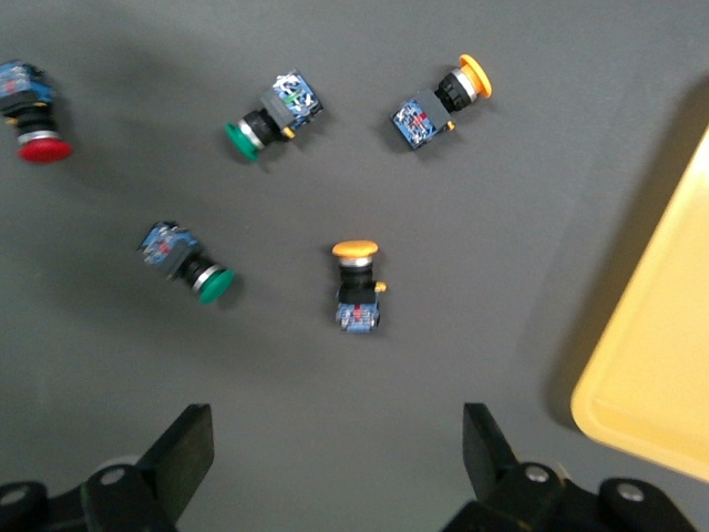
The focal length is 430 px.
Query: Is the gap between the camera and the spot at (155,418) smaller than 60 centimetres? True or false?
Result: True
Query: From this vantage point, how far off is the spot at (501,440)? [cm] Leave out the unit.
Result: 12.2
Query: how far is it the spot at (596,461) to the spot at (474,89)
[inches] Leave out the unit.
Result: 14.2
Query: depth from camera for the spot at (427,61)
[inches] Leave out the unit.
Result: 14.1
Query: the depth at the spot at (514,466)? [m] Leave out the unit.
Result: 0.111
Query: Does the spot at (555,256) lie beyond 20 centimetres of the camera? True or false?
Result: True
